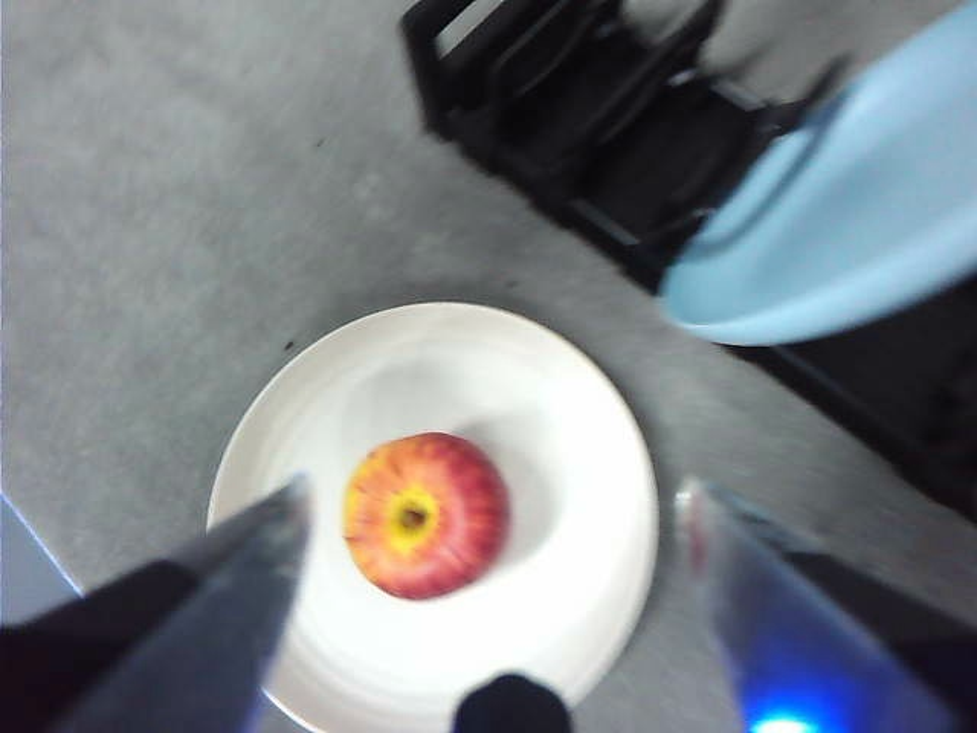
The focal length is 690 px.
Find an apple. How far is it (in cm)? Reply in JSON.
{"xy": [425, 504], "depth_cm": 26.6}
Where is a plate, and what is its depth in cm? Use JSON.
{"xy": [371, 663], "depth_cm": 30.6}
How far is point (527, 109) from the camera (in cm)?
36.3
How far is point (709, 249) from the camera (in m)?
0.303
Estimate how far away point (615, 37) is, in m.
0.384
